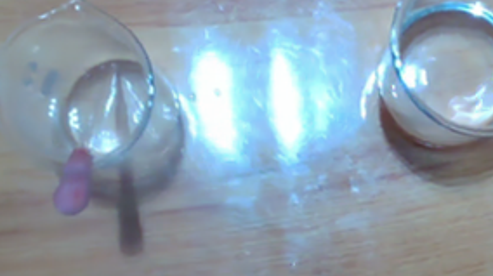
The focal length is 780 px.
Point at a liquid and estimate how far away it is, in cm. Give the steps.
Pixel: (110, 94)
Opposite edges: (105, 63), (105, 153)
Span in pixels = 153 - 63 = 90 px
Actual span ≈ 5.0 cm
Depth = focal length * actual span / span in pixels = 780 * 5.0 / 90 = 43.3 cm
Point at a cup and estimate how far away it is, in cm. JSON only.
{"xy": [486, 35], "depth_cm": 42.3}
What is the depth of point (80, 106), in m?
0.431
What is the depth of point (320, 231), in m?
0.429
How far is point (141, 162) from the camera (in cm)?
43.2
